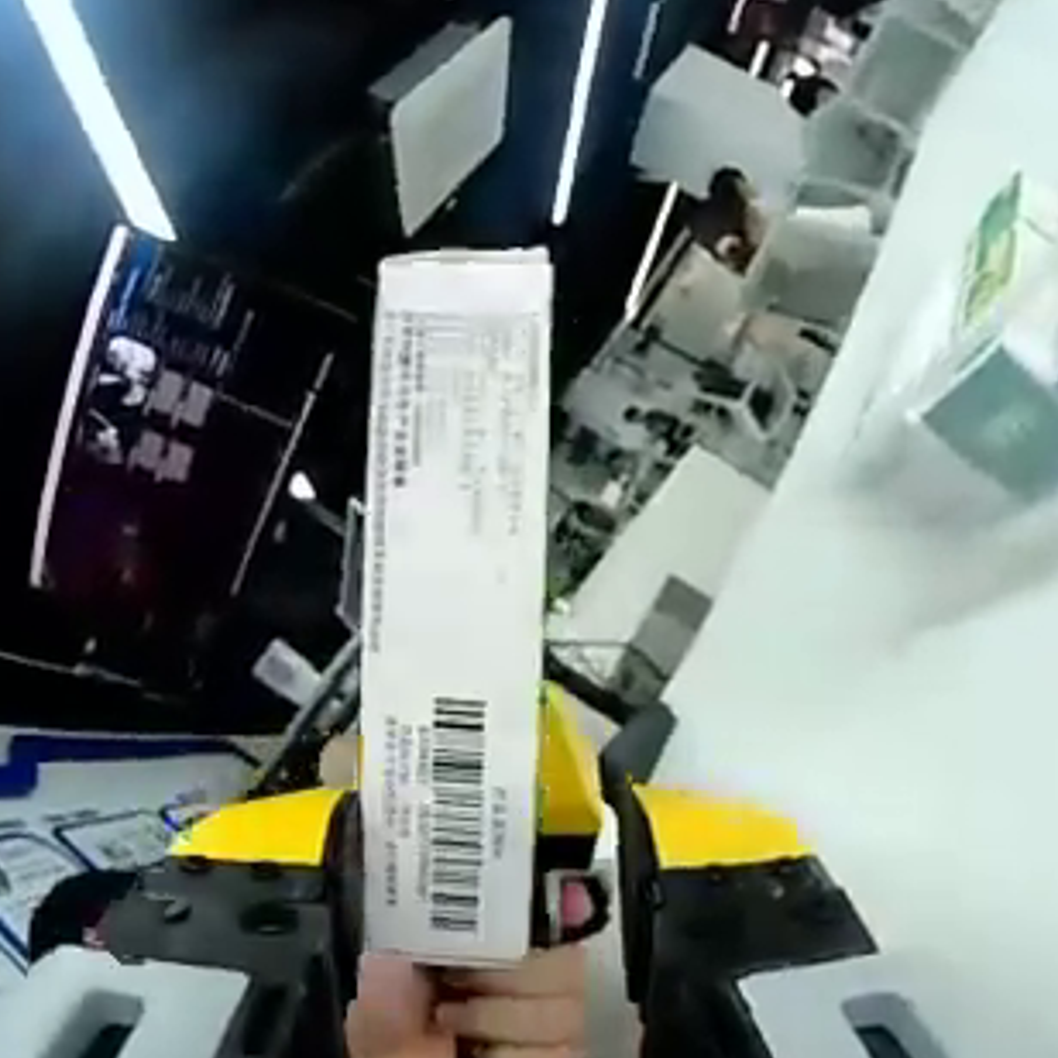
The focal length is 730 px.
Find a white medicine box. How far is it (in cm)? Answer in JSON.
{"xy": [458, 565], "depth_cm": 10.5}
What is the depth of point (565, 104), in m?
4.27
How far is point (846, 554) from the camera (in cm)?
39.3
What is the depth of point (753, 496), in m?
2.08
